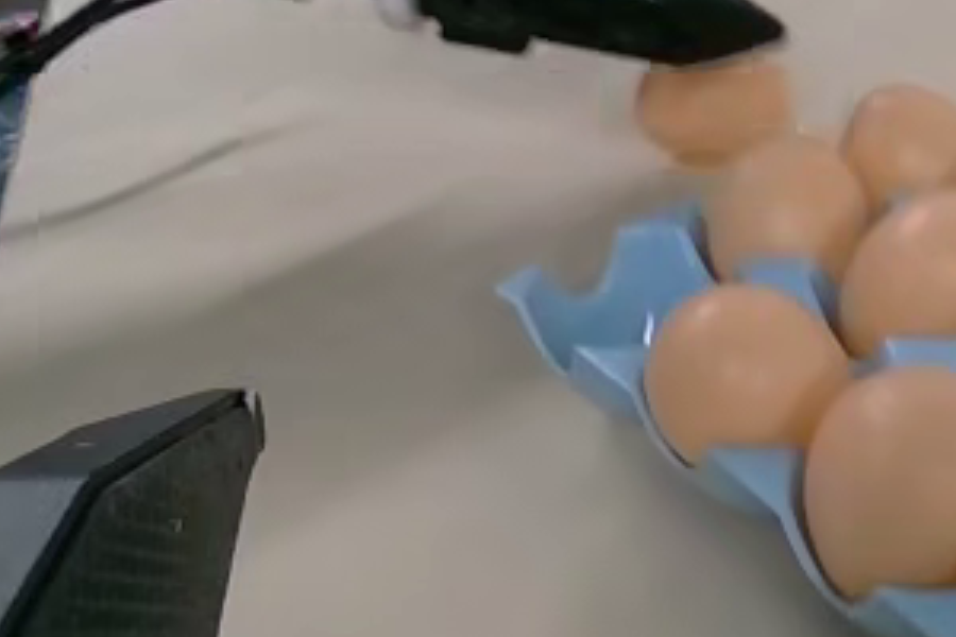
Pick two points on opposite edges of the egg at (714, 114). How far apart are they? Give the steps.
Real span ≈ 4.7 cm
Edges: (639, 125), (791, 103)
Apparent span = √((791 - 639)² + (125 - 103)²) = 154 px
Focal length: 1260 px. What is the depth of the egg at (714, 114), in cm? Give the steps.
Depth = focal length · real span / apparent span = 1260 · 4.7 / 154 = 38.5 cm
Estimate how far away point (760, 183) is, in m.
0.307
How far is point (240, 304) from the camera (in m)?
0.374
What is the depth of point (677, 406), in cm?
25.5
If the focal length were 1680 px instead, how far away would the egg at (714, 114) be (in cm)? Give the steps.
Depth = focal length · real span / apparent span = 1680 · 4.7 / 154 = 51.3 cm
